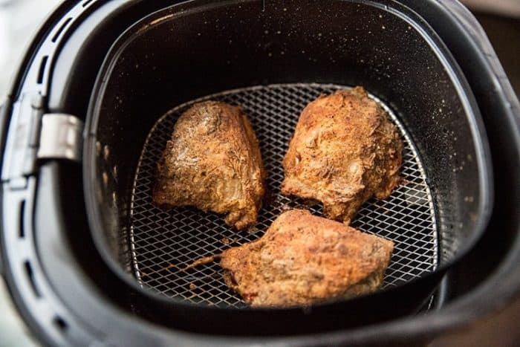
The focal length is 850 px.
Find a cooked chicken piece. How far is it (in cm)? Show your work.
Position in the image: (305, 261)
Opposite edges: (223, 269), (390, 254)
Size in the image = √((390 − 223)² + (269 − 254)²) = 168 px
Physical size ≈ 10.1 cm
Depth = focal length × physical size / size in the image = 850 × 10.1 / 168 = 51.1 cm
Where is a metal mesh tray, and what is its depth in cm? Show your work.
Position in the image: (215, 237)
Opposite edges: (131, 217), (429, 190)
Size in the image = √((429 − 131)² + (217 − 190)²) = 299 px
Physical size ≈ 20.3 cm
Depth = focal length × physical size / size in the image = 850 × 20.3 / 299 = 57.7 cm
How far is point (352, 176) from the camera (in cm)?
56.4
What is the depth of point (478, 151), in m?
0.504
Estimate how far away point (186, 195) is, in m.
0.568
